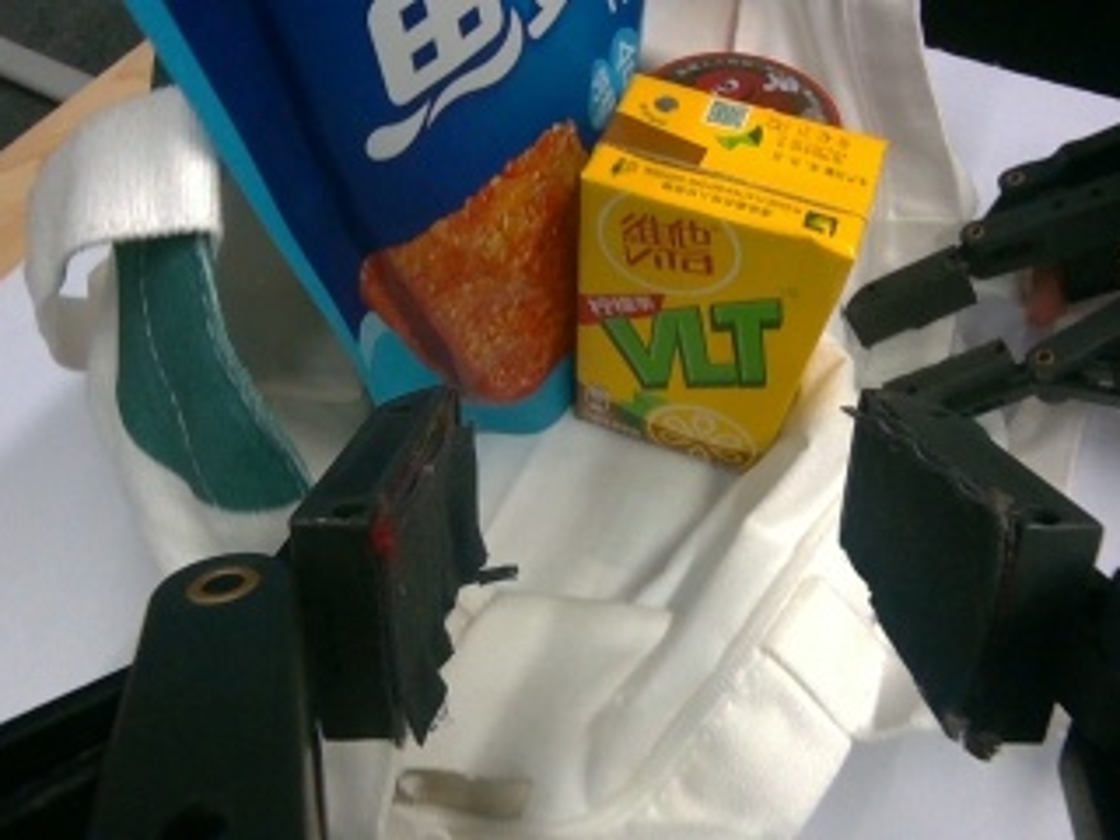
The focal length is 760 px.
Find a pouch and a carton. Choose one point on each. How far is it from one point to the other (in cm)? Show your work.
Pouch: pixel (425, 194), depth ~ 15.6 cm
Carton: pixel (722, 278), depth ~ 18.0 cm
Offset in the image plane ~ 6.7 cm
Depth offset = 18.0 - 15.6 = 2.4 cm
Total distance = sqrt(offset in the image plane**2 + depth offset**2) = sqrt(6.7**2 + 2.4**2) = 7.1 cm
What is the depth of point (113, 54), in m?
1.34
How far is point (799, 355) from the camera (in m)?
0.19
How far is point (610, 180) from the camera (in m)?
0.17
